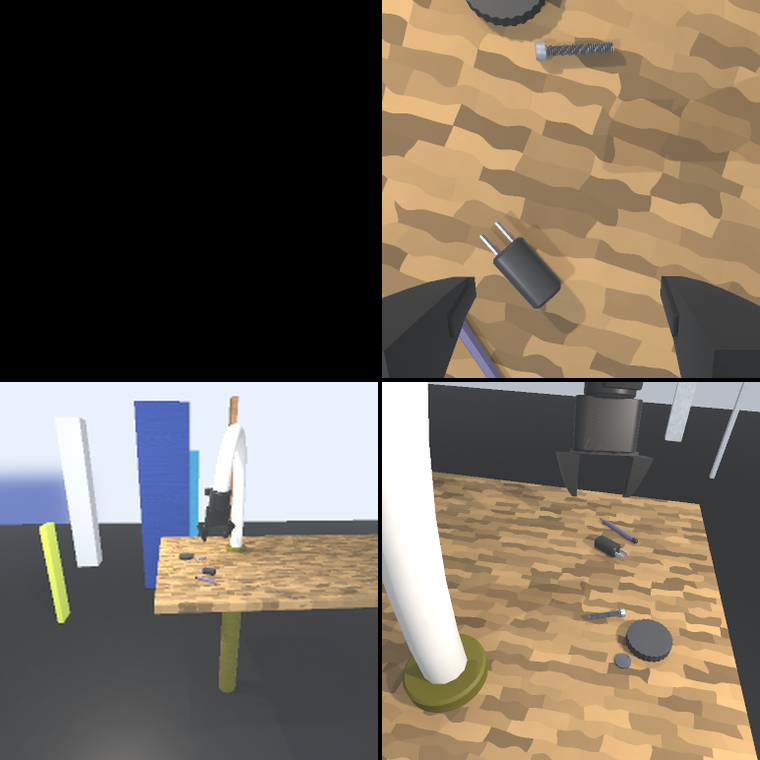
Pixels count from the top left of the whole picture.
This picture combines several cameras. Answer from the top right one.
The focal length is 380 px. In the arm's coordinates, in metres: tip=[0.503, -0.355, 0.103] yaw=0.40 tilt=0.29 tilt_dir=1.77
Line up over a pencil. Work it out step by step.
Pencil: pixel (478, 353)
Going straight down, the gripper lands at: (569, 239)
Gap right in the picture ≈ -0.059 m
Gap up in the picture ≈ -0.074 m
Picture right, in the arm's axes = (cos(yaw), sin(yaw)) = (cos(0.40), sin(0.40)) = (0.921, 0.389)
Picture up, in the arm's axes = (-sin(yaw), cos(yaw)) = (-0.389, 0.921)
Move = gap right × picture right + gap up × picture up = -0.059 × (0.921, 0.389) + (-0.074) × (-0.389, 0.921) = (-0.026, -0.091) m
Target = tip + move = (0.503, -0.355) + (-0.026, -0.091) = (0.477, -0.446) m
Length of the move = √((-0.026)² + (-0.091)²) = 0.095 m
Lined up already (within 0.02 m)? 0.095 ≥ 0.02, so no
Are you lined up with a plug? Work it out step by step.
Plug: pixel (525, 270)
Going straight down, the gripper lands at: (569, 239)
Gap right in the picture ≈ -0.027 m
Gap up in the picture ≈ -0.016 m
Picture right, in the arm's axes = (cos(yaw), sin(yaw)) = (cos(0.40), sin(0.40)) = (0.921, 0.389)
Picture up, in the arm's axes = (-sin(yaw), cos(yaw)) = (-0.389, 0.921)
Move = gap right × picture right + gap up × picture up = -0.027 × (0.921, 0.389) + (-0.016) × (-0.389, 0.921) = (-0.019, -0.025) m
Target = tip + move = (0.503, -0.355) + (-0.019, -0.025) = (0.484, -0.380) m
Length of the move = √((-0.019)² + (-0.025)²) = 0.031 m
Lined up (within 0.02 m)? 0.031 ≥ 0.02, so no
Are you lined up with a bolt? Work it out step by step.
Bolt: pixel (571, 49)
Going straight down, the gripper lands at: (569, 239)
Gap right in the picture ≈ 0.001 m
Gap up in the picture ≈ 0.126 m
Picture right, in the arm's axes = (cos(yaw), sin(yaw)) = (cos(0.40), sin(0.40)) = (0.921, 0.389)
Picture up, in the arm's axes = (-sin(yaw), cos(yaw)) = (-0.389, 0.921)
Move = gap right × picture right + gap up × picture up = 0.001 × (0.921, 0.389) + 0.126 × (-0.389, 0.921) = (-0.048, 0.116) m
Target = tip + move = (0.503, -0.355) + (-0.048, 0.116) = (0.455, -0.239) m
Length of the move = √((-0.048)² + 0.116²) = 0.126 m
Lined up (within 0.02 m)? 0.126 ≥ 0.02, so no
